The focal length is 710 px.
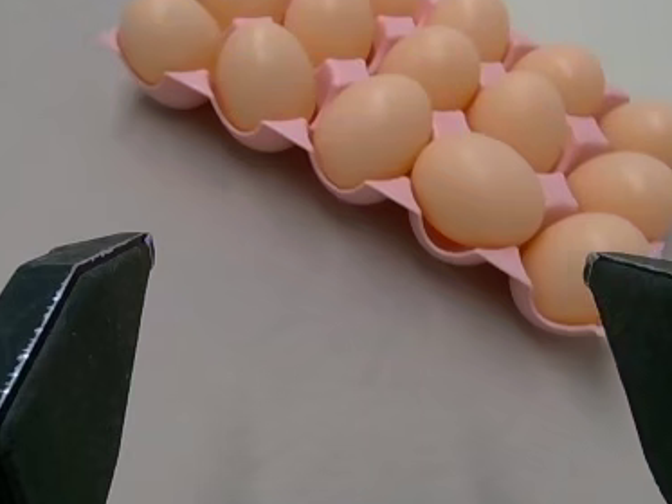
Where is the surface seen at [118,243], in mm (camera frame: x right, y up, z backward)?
(-28, 1, -91)

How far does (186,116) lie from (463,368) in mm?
158

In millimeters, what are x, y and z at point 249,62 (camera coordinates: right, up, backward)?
(-33, 72, -267)

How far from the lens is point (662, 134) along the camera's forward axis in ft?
0.981

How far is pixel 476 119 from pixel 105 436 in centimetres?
23.2

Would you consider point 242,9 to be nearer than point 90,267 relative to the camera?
No

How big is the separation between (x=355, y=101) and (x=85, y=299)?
19.8 cm

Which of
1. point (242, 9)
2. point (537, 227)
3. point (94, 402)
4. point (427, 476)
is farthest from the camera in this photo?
point (242, 9)

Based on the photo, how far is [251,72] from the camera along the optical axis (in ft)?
0.872

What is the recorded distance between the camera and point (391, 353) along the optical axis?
248mm

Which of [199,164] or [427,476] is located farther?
[199,164]

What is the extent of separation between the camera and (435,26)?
1.054 feet

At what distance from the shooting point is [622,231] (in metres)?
0.253

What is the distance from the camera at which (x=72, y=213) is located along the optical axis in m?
0.259

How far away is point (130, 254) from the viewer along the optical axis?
0.304 ft

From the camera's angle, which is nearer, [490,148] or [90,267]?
[90,267]

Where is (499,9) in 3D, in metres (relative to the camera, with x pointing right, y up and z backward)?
(0.077, 0.114, -0.329)

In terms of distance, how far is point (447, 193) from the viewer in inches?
9.86

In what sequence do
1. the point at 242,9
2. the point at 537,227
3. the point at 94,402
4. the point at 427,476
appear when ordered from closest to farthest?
the point at 94,402
the point at 427,476
the point at 537,227
the point at 242,9

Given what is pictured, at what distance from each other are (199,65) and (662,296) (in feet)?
0.759

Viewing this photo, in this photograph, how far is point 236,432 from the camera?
217 mm

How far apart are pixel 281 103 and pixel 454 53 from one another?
0.077 metres

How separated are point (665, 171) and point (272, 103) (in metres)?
0.158
